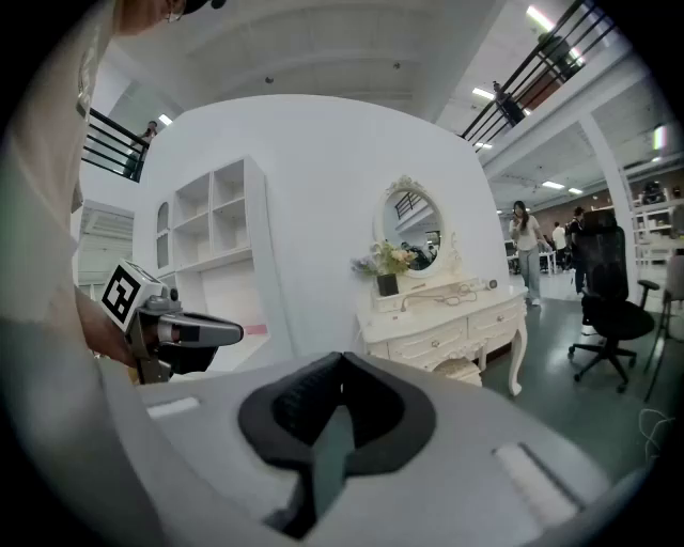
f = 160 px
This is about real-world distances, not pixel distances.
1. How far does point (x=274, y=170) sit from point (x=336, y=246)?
About 0.759 metres, straight-line.
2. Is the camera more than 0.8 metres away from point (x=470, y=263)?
Yep
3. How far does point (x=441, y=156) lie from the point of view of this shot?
It's about 1.029 metres away.
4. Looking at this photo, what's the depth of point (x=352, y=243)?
Point (x=352, y=243) sits about 1.059 metres away.
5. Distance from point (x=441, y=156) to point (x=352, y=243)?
Just about 1.059 metres.
